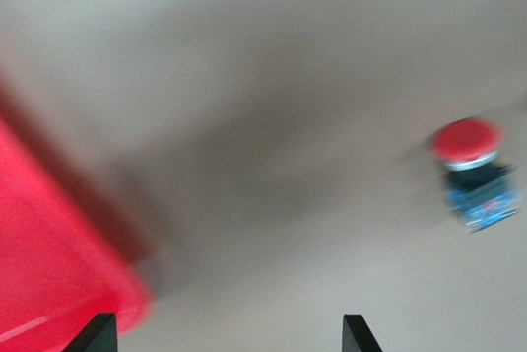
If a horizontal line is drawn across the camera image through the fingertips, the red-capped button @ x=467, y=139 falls above it.
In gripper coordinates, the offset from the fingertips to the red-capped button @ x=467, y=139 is 0.151 m to the right, 0.080 m up and 0.096 m forward.
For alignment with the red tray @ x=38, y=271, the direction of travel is left.
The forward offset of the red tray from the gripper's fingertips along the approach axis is 0.122 m.
